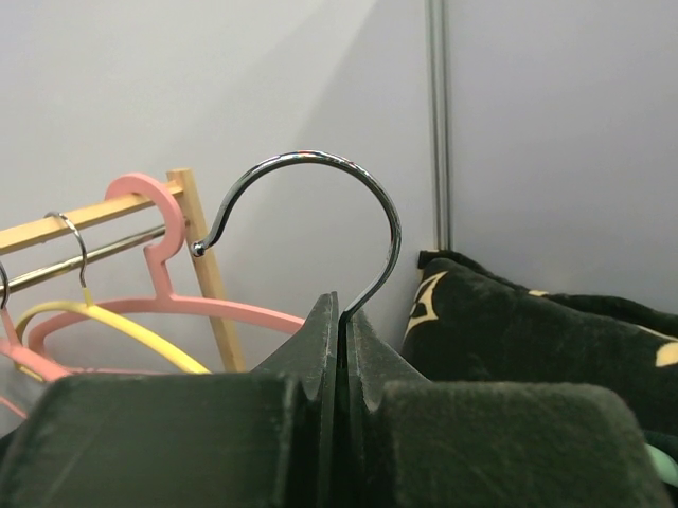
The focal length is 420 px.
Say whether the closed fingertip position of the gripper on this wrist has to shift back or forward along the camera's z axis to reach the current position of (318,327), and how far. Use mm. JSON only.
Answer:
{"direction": "back", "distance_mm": 39}

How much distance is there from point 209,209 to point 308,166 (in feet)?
0.567

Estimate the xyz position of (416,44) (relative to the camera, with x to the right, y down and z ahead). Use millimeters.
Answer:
(127, -377, 728)

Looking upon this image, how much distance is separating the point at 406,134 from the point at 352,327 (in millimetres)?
704

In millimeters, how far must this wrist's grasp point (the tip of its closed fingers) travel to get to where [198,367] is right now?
175

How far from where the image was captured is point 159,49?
0.490 meters

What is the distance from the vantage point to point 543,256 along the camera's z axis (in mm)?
727

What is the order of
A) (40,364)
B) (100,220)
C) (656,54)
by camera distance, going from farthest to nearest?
(656,54) → (100,220) → (40,364)

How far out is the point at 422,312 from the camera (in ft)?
2.427

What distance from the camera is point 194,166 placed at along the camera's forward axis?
54.7 cm

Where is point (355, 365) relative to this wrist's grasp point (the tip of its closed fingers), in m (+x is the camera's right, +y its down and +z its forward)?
(0.003, 0.004, -0.063)

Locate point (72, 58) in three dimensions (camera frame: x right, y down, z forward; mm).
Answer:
(-295, -215, 441)

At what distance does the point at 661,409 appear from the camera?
17.91 inches

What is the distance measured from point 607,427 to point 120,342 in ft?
1.992

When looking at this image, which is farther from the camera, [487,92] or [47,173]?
[487,92]

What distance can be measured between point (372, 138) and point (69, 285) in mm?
502

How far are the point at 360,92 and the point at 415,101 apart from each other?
129 mm

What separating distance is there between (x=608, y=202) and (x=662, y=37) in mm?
218

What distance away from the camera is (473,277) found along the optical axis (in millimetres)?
748

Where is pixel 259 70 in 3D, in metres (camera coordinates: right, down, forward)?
(-0.120, -0.260, 0.571)

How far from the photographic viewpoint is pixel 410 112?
0.757 meters

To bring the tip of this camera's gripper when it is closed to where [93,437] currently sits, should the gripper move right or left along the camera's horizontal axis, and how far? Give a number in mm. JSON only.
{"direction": "left", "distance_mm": 18}

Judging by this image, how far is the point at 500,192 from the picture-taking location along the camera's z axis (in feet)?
2.465

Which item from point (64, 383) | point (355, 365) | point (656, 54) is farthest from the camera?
point (656, 54)

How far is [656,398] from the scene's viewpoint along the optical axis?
462mm

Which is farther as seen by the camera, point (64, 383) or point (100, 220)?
point (100, 220)

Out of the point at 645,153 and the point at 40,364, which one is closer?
the point at 40,364
